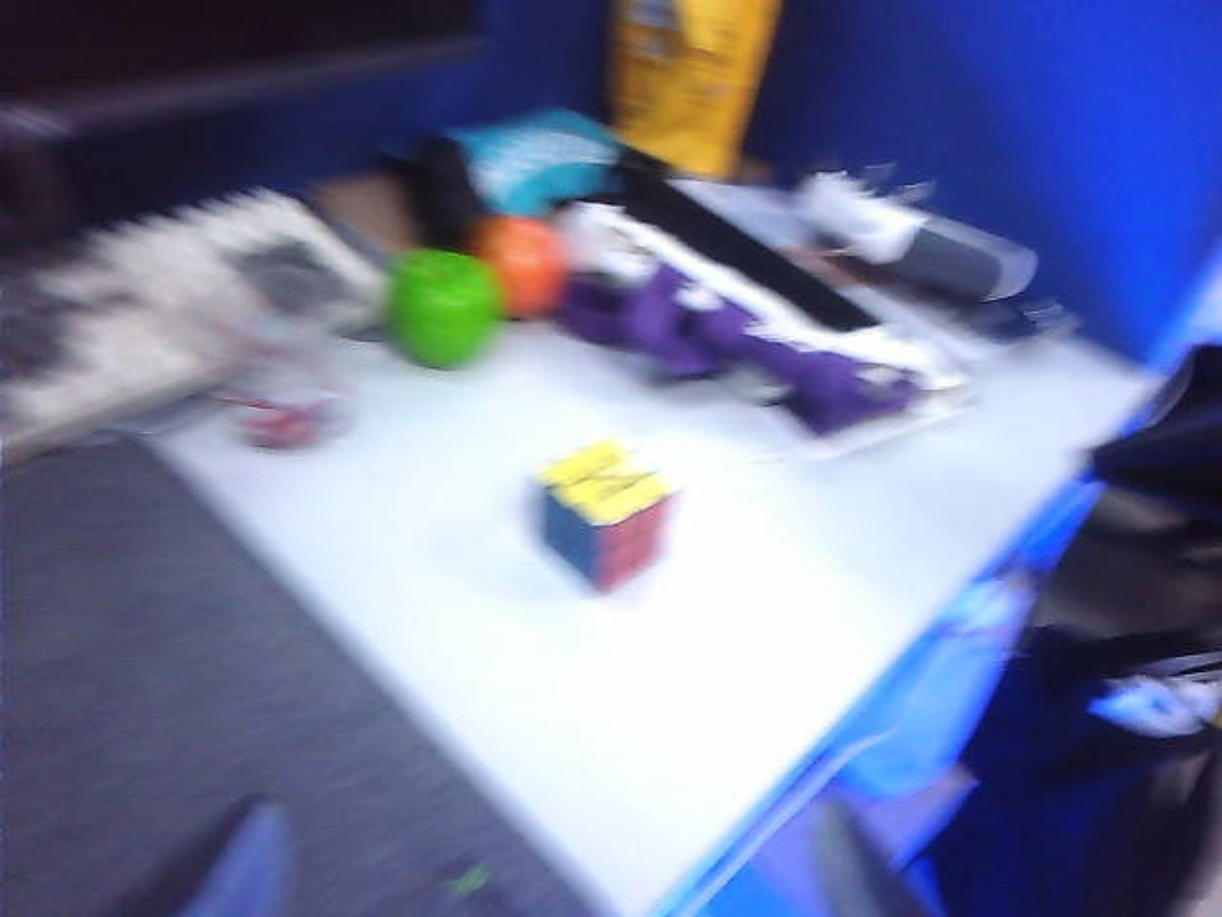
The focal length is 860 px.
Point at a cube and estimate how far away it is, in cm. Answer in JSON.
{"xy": [604, 501], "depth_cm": 46.5}
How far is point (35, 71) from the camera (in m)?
0.439
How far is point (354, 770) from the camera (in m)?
0.374
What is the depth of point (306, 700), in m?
0.396
